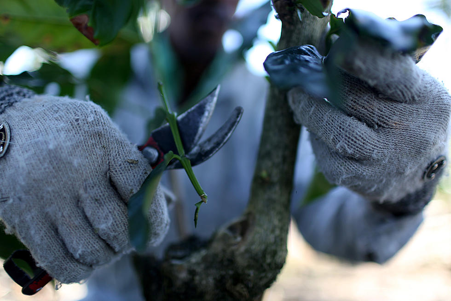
**What's the depth of the glove cuff at column 412, row 198 in this frame in cm? A rough figure will do.**
Approximately 30 cm

**How far is the pruning shears at column 154, row 157 from me, looking through this camera in cm? A rough figure will do.**
Approximately 22 cm

**Compute the depth of the spot at pixel column 103, row 195 in camera coordinates. Answer in cm. A rough figure will do.**
Approximately 20 cm

